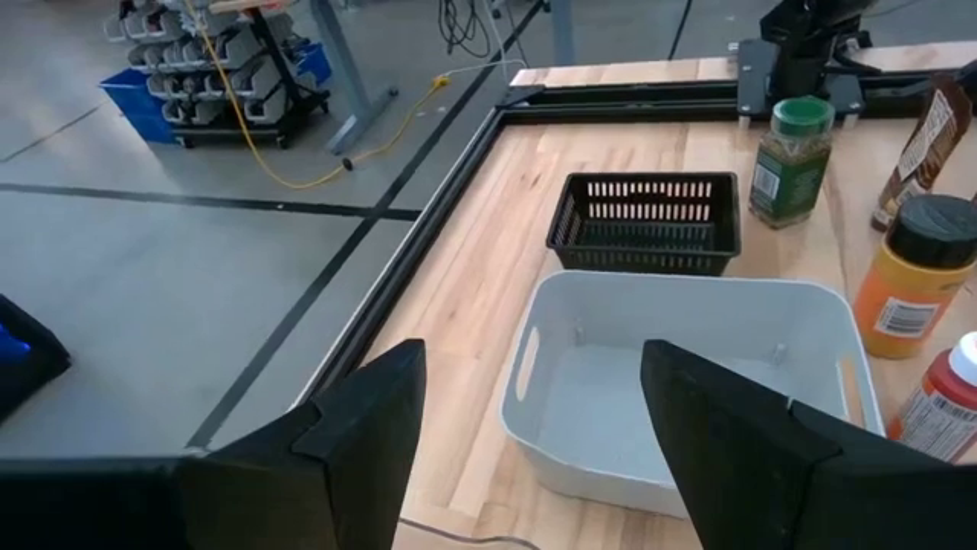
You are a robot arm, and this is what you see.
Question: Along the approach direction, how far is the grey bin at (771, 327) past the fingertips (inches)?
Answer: 8.4 in

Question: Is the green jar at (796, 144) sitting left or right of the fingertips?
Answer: Right

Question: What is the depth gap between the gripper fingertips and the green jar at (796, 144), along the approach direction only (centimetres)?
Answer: 32.5 cm

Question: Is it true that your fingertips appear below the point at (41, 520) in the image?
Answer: No

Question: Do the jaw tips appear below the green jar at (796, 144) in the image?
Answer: Yes

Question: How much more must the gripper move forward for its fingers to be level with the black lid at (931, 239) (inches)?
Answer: 6.9 in

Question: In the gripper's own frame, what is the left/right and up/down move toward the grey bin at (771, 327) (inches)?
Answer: 7.2 in to the right, 3.6 in down

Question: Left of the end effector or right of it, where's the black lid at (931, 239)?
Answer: Right

